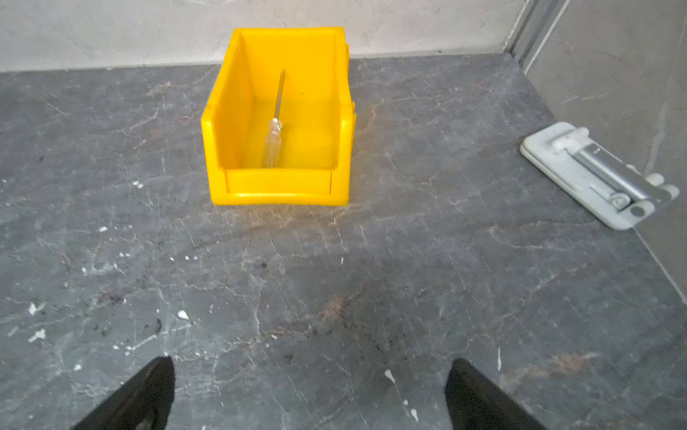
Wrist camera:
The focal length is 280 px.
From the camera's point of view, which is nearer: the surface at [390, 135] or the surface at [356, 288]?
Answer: surface at [356, 288]
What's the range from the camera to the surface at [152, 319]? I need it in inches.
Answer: 8.4
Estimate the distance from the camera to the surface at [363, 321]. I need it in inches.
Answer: 8.8
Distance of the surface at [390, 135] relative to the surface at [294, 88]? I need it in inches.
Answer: 5.1
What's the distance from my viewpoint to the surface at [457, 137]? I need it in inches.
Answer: 13.2
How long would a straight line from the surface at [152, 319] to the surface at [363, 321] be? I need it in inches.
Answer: 6.6
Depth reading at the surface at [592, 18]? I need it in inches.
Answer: 14.3
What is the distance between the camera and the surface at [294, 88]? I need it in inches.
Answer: 13.4
